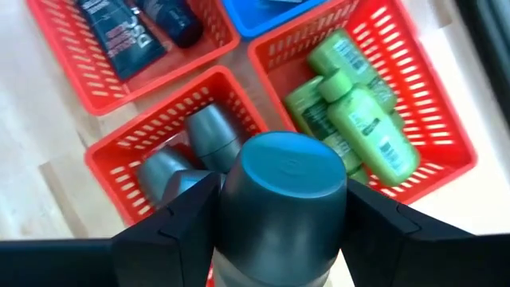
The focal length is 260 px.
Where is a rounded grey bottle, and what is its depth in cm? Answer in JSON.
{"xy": [284, 194], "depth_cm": 6.9}
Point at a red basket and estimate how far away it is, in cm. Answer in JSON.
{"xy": [374, 19], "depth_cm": 19.9}
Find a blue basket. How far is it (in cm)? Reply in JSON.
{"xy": [257, 15], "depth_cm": 22.5}
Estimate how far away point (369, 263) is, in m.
0.07
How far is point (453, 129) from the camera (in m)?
0.19
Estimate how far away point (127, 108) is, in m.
0.22
